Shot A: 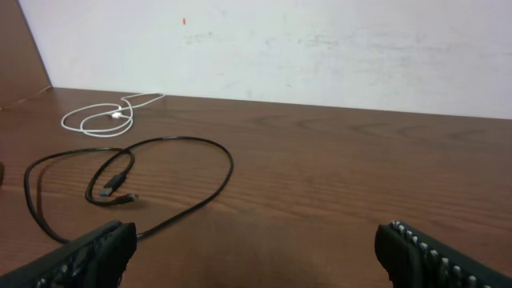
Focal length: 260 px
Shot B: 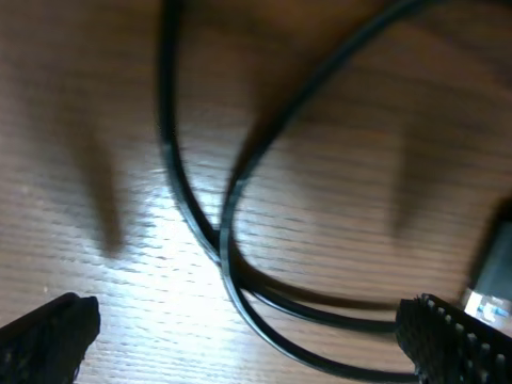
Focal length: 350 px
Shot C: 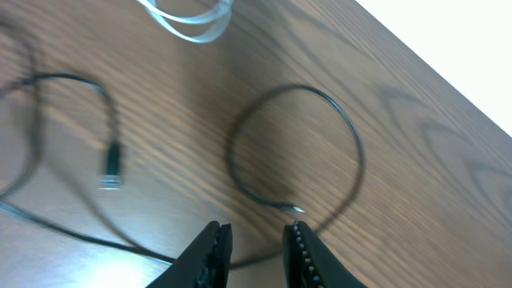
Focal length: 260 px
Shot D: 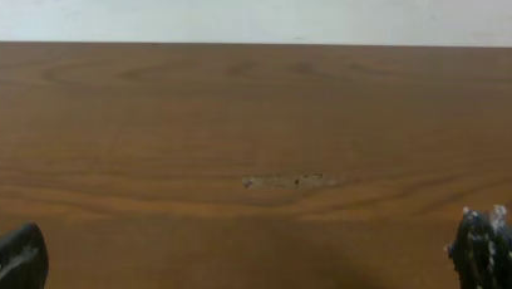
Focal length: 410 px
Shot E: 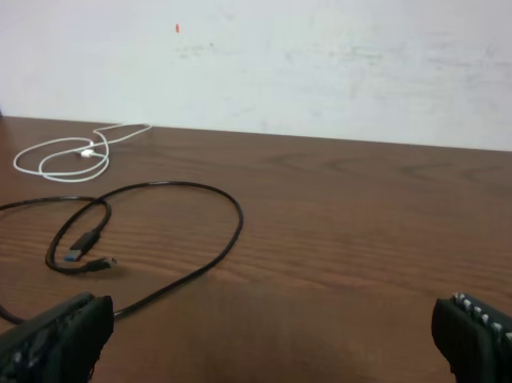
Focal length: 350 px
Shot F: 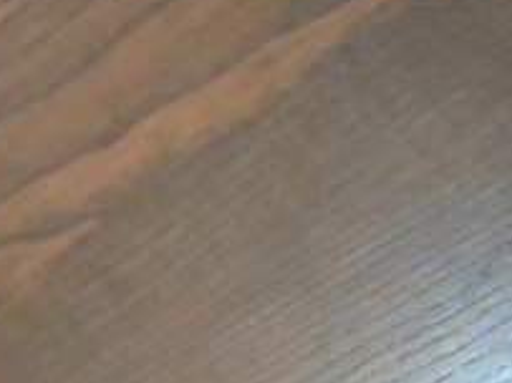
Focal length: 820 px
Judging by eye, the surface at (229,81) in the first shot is 23.7 inches from the camera.
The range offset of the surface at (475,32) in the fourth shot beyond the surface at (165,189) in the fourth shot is 10.2 inches.
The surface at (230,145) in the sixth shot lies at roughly 10.8 inches from the camera.
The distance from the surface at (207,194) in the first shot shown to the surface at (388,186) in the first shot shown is 10.1 inches.
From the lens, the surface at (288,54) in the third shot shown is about 13.2 inches away.
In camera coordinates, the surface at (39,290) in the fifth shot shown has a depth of 12.3 inches.
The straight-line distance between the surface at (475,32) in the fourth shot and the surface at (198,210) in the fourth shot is 20.3 inches.
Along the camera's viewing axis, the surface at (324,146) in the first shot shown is 18.1 inches out.
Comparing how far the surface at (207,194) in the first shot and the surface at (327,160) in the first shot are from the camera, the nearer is the surface at (207,194) in the first shot.
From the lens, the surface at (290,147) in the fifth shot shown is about 22.7 inches away.
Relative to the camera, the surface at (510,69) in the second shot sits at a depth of 3.7 inches.
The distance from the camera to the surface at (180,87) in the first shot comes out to 24.3 inches.
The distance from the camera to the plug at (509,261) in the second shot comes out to 4.4 inches.
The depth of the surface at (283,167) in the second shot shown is 4.0 inches.
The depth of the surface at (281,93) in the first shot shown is 23.9 inches.
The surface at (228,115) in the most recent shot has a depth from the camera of 10.8 inches.
